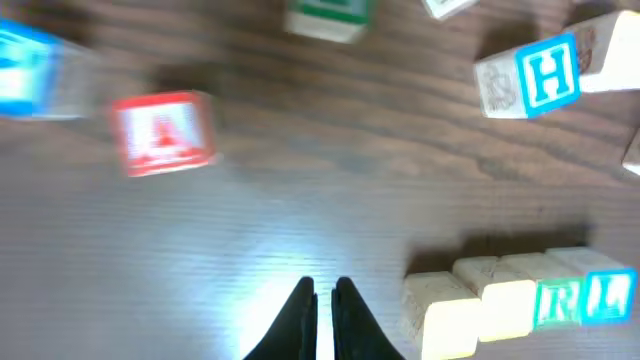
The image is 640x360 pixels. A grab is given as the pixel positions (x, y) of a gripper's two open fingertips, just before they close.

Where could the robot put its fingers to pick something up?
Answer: [[119, 134], [243, 126]]

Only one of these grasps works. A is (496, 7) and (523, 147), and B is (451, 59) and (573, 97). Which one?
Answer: A

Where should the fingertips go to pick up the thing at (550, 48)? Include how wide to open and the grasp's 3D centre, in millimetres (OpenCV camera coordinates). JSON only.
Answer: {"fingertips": [[500, 21], [525, 133]], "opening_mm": 60, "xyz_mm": [100, -53, 168]}

